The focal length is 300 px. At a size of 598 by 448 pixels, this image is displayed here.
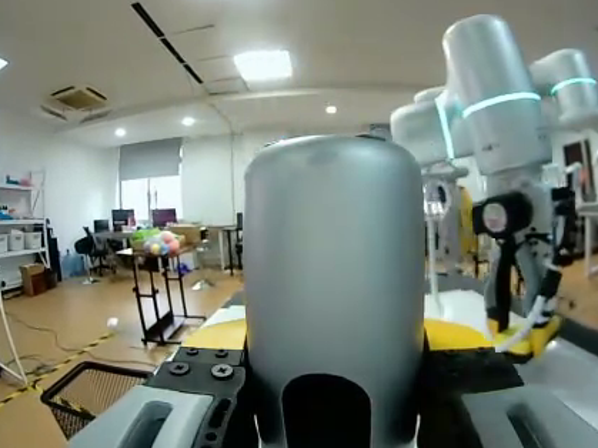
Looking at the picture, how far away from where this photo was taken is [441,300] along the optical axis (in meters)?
0.607

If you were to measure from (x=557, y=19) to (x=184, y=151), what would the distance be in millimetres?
5722

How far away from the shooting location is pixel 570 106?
40.9cm

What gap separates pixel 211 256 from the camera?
4.955 metres

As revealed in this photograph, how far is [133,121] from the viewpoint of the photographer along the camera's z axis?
4119 mm

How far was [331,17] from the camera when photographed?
2.205m

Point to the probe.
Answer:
(336, 268)

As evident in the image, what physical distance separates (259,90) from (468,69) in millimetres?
3936

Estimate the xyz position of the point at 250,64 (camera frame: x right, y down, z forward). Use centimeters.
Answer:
(-58.9, -173.7, 299.8)

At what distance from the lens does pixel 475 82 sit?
0.843 feet

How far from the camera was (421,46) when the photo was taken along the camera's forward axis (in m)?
2.609

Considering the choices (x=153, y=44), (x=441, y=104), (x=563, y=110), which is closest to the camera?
(x=441, y=104)

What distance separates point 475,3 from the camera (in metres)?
1.716

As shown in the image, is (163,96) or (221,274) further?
(221,274)

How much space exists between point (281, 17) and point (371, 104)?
2514 mm

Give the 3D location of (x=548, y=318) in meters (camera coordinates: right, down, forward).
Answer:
(0.248, 0.108, 0.220)

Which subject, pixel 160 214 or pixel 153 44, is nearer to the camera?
pixel 153 44

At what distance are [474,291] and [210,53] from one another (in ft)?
10.346
